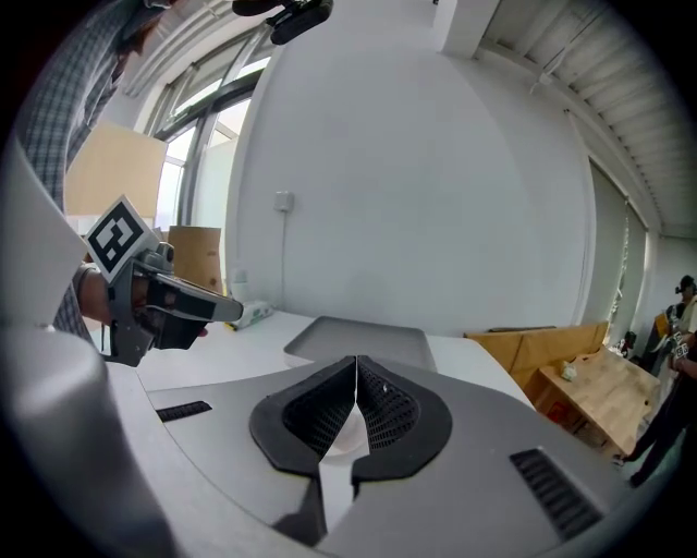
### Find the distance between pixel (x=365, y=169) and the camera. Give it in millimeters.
623 millimeters

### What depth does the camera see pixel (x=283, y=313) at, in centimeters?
67.7 centimeters

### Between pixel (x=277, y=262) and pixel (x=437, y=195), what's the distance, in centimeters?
79.2 centimeters

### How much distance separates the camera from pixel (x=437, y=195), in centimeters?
60.6 centimeters

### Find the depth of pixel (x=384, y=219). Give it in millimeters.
656 millimeters

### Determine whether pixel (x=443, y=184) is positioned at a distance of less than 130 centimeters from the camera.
Yes

